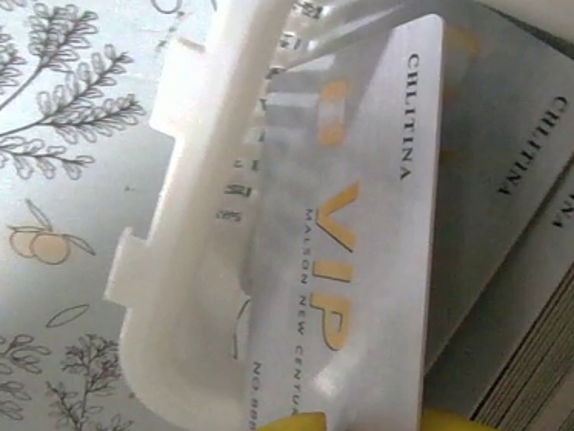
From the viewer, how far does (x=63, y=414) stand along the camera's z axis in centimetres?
18.7

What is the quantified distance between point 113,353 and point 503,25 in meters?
0.13

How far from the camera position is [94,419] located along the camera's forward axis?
0.19 meters

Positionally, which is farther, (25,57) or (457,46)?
(25,57)

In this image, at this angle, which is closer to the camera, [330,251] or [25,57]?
[330,251]

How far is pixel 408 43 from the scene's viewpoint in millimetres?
84

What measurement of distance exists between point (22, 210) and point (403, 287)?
0.10 m

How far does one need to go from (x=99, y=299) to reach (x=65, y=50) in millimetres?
66

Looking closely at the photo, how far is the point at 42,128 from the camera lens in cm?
13.6

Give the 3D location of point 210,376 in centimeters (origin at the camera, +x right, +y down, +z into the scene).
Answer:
(-1.5, 3.3, 12.6)

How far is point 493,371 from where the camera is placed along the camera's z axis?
3.77 inches

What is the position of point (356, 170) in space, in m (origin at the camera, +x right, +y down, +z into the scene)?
(0.011, -0.007, 0.093)

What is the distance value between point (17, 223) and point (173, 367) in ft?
0.19

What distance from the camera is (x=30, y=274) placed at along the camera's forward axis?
0.518 ft

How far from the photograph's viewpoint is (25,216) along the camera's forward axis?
0.15 meters

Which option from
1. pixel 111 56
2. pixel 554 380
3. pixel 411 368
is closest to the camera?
pixel 411 368

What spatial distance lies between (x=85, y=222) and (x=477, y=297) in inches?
3.75

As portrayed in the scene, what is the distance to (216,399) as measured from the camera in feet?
0.41

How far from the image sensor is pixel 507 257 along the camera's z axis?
3.64 inches

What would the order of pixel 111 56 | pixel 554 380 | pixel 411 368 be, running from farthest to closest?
pixel 111 56, pixel 554 380, pixel 411 368

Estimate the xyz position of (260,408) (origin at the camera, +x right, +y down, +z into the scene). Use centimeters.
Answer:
(-0.5, 3.6, 11.5)

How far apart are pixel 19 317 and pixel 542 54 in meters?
0.14

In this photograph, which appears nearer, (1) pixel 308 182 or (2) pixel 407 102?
(2) pixel 407 102
